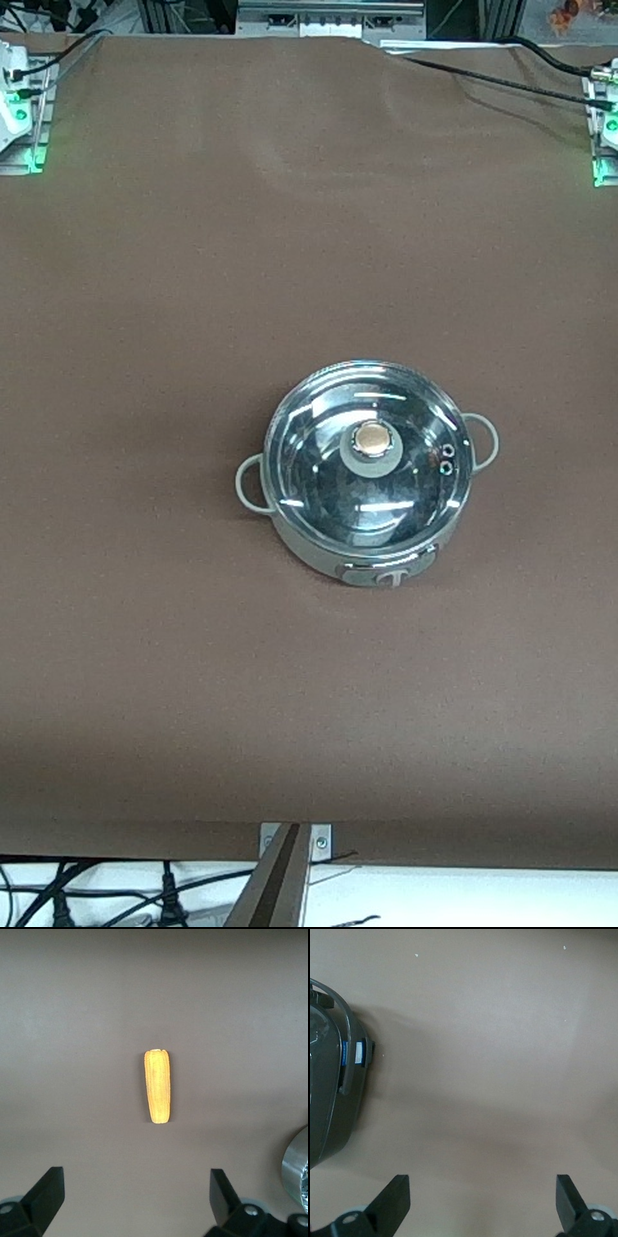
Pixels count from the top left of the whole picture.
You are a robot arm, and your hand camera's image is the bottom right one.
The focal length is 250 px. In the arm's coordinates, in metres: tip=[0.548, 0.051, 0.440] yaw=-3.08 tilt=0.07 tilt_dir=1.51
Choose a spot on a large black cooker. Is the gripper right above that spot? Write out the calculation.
Large black cooker: at (320, 1080)
Going straight down, the gripper lands at: (496, 1082)
Error right in the image ~ -0.309 m
Error up in the image ~ 0.032 m
Image right, in the arm's axes = (cos(yaw), sin(yaw)) = (cos(-3.08), sin(-3.08)) = (-0.998, -0.062)
Image up, in the arm's axes = (-sin(yaw), cos(yaw)) = (0.062, -0.998)
Move = error right * image right + error up * image up = -0.309 * (-0.998, -0.062) + 0.032 * (0.062, -0.998) = (0.310, -0.013) m
Target = tip + move = (0.548, 0.051) + (0.310, -0.013) = (0.858, 0.038) m
Length of the move = sqrt(0.310**2 + (-0.013)**2) = 0.310 m
Lined up (within 0.02 m)? 0.310 >= 0.02, so no
